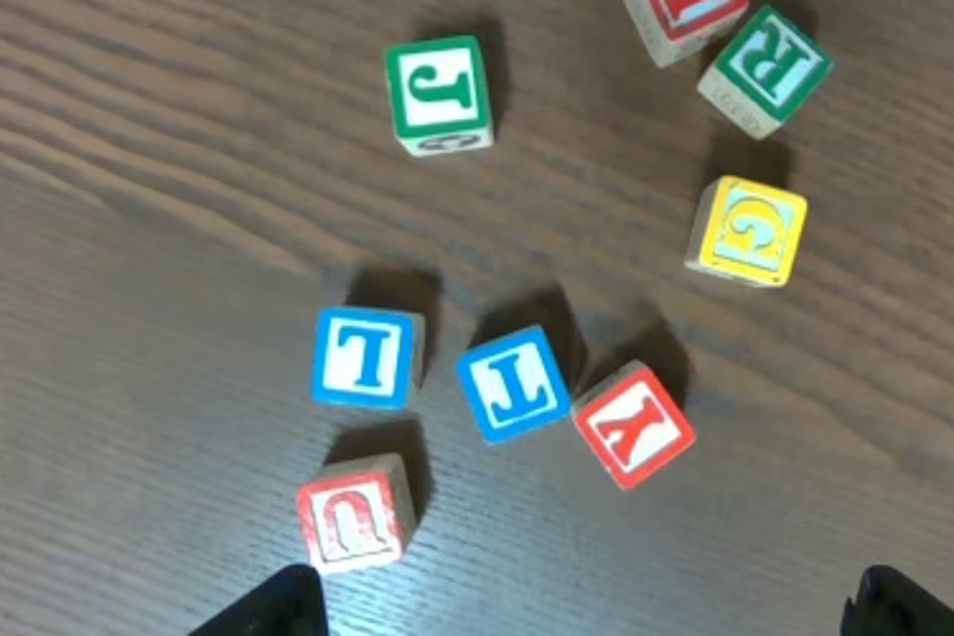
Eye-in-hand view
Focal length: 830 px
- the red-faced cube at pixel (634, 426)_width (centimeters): 3.0
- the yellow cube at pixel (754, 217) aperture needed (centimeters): 3.3
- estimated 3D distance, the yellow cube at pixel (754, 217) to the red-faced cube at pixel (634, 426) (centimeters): 7.8
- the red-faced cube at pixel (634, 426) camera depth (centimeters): 26.8
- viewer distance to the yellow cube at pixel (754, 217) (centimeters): 26.7
